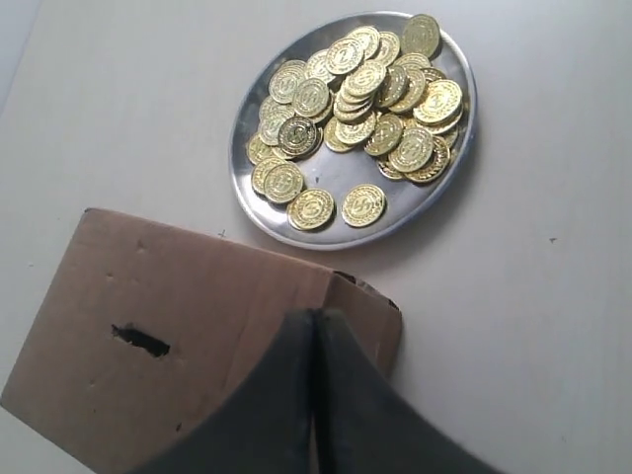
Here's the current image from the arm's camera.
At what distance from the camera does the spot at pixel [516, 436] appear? 26.8 cm
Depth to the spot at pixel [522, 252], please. 29.9 cm
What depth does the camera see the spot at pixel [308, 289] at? 23.4 cm
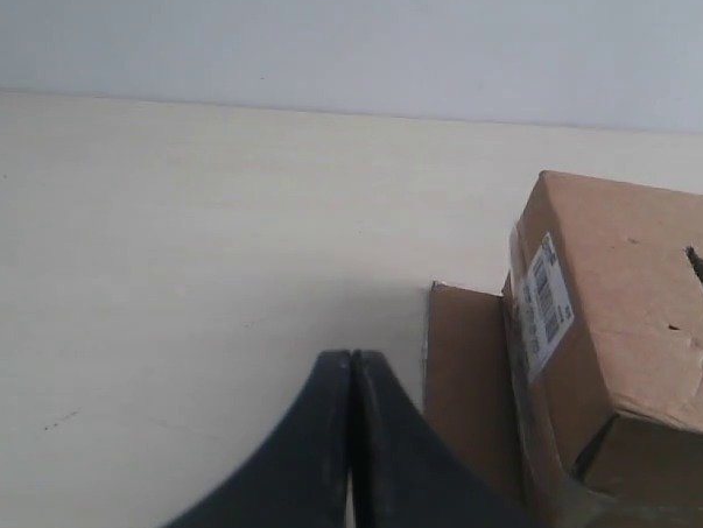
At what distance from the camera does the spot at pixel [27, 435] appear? 29.7 cm
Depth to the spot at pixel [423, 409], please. 33.4 cm
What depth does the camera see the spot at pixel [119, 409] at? 31.4 cm
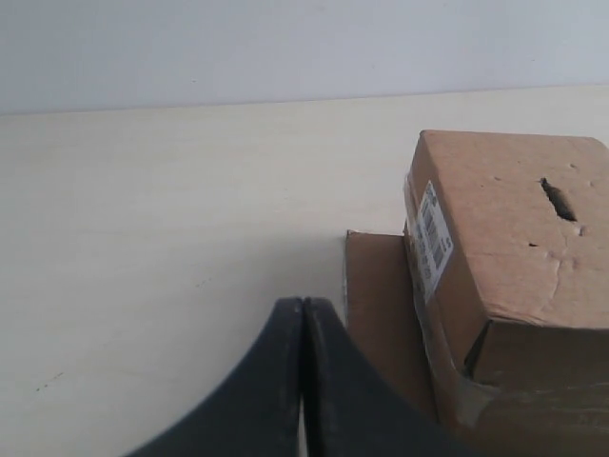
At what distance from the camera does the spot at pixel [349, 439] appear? 6.1 cm
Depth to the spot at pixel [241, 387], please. 7.5 cm
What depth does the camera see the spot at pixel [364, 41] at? 63.7 cm
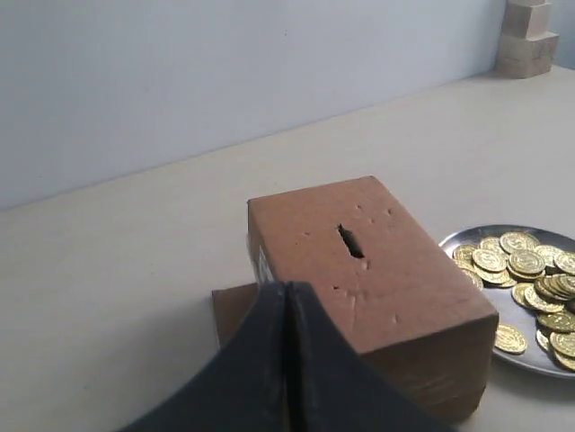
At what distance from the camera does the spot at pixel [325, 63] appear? 76.5 cm
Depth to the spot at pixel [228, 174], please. 67.6 cm
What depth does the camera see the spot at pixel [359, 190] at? 42.4 cm
